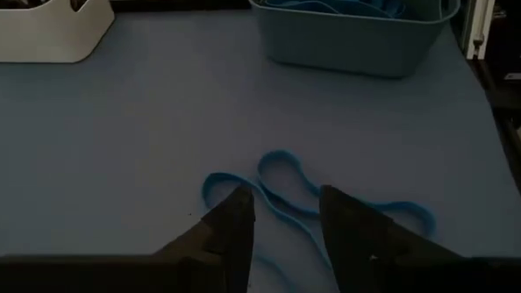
Determine if the white basket at pixel (49, 33) is positioned left of the end effector. Yes or no? yes
I'd like the distance from the camera to the white basket at pixel (49, 33). (in centimeters) The camera sees the white basket at pixel (49, 33) at a depth of 34.7 cm.
End effector frame, image vertical: up or down toward the white basket at pixel (49, 33)? Judging by the wrist camera, the tool tip reaches alignment with the white basket at pixel (49, 33) by moving up.
